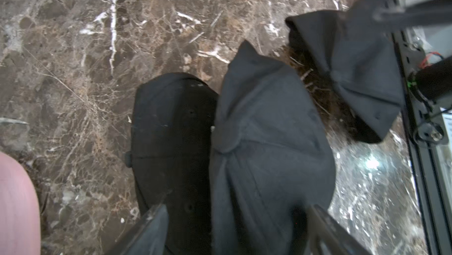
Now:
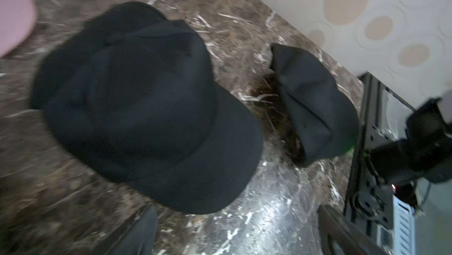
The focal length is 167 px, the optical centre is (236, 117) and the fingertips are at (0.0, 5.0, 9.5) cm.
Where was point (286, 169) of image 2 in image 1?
[356, 147]
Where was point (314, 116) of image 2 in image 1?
[382, 101]
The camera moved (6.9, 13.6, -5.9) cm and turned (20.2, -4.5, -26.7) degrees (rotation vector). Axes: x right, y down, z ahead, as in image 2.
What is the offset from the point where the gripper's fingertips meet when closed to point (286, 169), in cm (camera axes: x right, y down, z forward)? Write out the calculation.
Same point in image 1: (356, 147)
Lens distortion: small
With the camera's turn undone = (356, 147) rotated by (-20.2, 4.5, 26.7) degrees = (356, 292)
Shift in y = 292 − 169 = 123 px
Pixels from centre = 292 − 117 = 175 px
Depth = (focal length × move down − pixels from centre × move ahead) ÷ shift = (167 × 13.6 − 175 × (-5.9)) ÷ 123 = (2271.2 − (-1032.5)) ÷ 123 = 3303.7 ÷ 123 = 26.9 cm
Right of the camera ≈ 8.2 cm
Down from the camera ≈ 7.8 cm
From the fingertips = (right, down, depth) − fingertips = (8.2, 7.8, 26.9) − (0.0, 5.0, 9.5) = (8.2, 2.8, 17.4) cm
Would the fingertips close on that exact spot? no
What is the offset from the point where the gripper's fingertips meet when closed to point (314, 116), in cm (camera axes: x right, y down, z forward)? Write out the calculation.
Same point in image 1: (382, 101)
Lens distortion: small
With the camera's turn undone = (382, 101) rotated by (-20.2, 4.5, 26.7) degrees = (400, 246)
Shift in y = 246 − 116 = 130 px
Pixels from centre = 246 − 117 = 129 px
Depth = (focal length × move down − pixels from centre × move ahead) ÷ shift = (167 × 13.6 − 129 × (-5.9)) ÷ 130 = (2271.2 − (-761.1)) ÷ 130 = 3032.3 ÷ 130 = 23.3 cm
Right of the camera = (x − centre x) × depth ÷ focal length = (314 − 236) × 23.3 ÷ 167 = 10.9 cm
Down from the camera = (y − centre y) × depth ÷ focal length = (116 − 117) × 23.3 ÷ 167 = -0.1 cm
From the fingertips = (right, down, depth) − fingertips = (10.9, -0.1, 23.3) − (0.0, 5.0, 9.5) = (10.9, -5.1, 13.8) cm
Would the fingertips close on that exact spot? no
